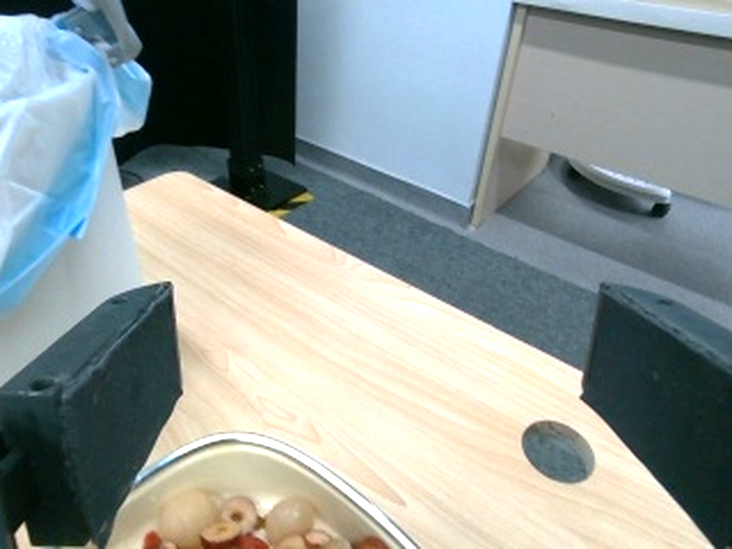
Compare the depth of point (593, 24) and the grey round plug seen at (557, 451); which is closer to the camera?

The grey round plug seen at (557, 451)

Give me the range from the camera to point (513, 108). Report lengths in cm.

144 centimetres

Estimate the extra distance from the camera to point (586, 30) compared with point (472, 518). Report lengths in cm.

91 centimetres

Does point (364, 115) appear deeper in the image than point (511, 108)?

Yes

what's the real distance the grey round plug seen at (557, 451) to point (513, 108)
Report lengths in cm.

127 centimetres

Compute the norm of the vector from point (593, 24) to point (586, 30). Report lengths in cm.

2 centimetres

